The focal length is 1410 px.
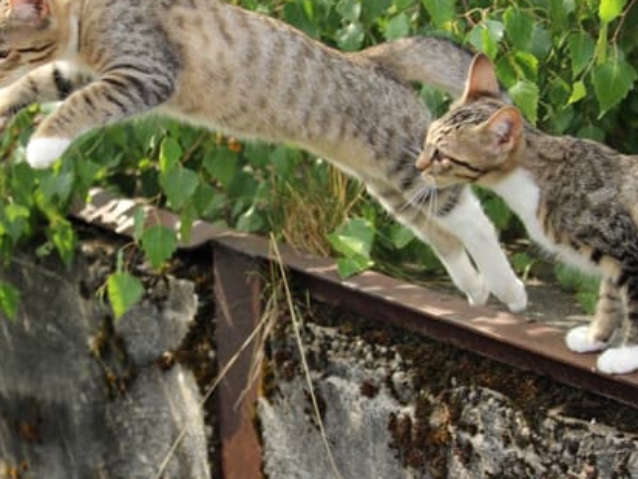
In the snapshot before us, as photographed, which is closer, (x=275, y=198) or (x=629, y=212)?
(x=629, y=212)

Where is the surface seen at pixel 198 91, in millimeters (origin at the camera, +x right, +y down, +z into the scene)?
(-365, -447, 4255)

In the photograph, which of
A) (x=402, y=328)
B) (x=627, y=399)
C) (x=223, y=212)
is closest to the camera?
(x=627, y=399)

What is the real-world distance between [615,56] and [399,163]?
896 mm

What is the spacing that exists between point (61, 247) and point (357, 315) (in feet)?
4.13

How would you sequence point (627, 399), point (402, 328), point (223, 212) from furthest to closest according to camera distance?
point (223, 212) > point (402, 328) > point (627, 399)

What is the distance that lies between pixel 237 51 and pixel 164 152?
409mm

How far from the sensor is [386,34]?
395 centimetres

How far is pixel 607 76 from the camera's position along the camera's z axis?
11.8 ft

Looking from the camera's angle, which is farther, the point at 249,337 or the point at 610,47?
the point at 249,337

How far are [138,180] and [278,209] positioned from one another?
998mm

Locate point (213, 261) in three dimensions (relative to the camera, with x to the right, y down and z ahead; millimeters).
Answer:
(-352, 75, 4712)

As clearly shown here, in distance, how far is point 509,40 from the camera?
395 cm

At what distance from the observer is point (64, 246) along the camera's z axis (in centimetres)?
499

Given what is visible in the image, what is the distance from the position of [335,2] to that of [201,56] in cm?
54

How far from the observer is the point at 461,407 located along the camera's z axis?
3875mm

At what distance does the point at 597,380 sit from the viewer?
3.51 meters

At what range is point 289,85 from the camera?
4278 millimetres

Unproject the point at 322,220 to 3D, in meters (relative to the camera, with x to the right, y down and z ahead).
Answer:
(0.01, -0.07, 4.75)

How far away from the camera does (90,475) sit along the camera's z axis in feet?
17.4

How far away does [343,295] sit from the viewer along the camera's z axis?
170 inches

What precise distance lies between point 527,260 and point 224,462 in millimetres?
1231

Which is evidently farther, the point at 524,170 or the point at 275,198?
the point at 275,198
